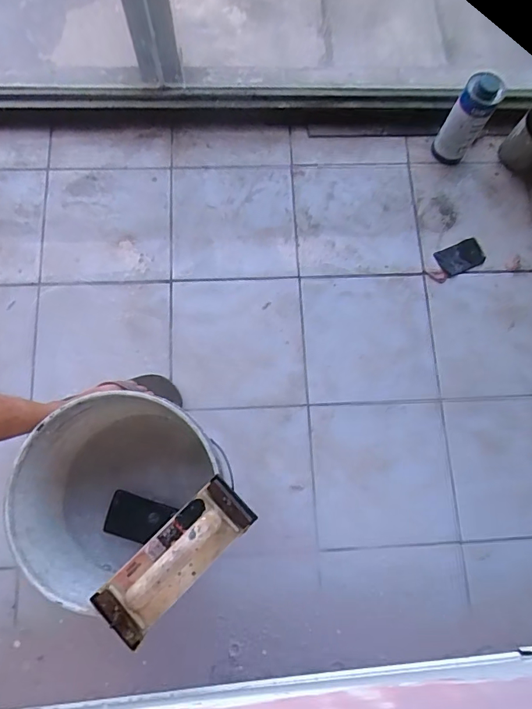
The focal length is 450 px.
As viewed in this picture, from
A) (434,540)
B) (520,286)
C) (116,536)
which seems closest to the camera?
(116,536)

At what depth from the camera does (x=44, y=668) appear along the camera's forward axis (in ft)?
2.890

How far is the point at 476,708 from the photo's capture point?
1.647 feet

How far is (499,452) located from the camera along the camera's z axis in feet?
3.357

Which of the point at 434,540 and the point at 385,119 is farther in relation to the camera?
the point at 385,119

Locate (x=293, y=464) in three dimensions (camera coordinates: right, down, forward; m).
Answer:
(0.059, 0.241, 0.998)

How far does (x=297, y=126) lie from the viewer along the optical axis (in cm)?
114.5

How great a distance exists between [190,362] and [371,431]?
0.440 metres

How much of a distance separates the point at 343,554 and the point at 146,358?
61.3cm

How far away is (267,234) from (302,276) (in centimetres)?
14.2

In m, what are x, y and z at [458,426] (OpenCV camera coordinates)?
(0.438, 0.165, 1.033)

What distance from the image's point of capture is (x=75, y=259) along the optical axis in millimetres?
1104

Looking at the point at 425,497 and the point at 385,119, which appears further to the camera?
the point at 385,119

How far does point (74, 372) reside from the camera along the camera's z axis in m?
1.045

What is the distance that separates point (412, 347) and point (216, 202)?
23.61 inches

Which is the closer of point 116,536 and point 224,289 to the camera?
point 116,536

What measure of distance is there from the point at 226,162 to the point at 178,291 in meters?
0.355

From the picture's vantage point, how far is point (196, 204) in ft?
3.752

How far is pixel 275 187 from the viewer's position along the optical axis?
115.2 cm

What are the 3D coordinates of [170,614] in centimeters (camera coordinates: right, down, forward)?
(-19.5, 53.2, 93.1)

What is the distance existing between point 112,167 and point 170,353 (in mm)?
520

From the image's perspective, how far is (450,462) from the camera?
3.334ft

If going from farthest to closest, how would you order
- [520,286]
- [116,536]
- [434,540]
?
[520,286] → [434,540] → [116,536]
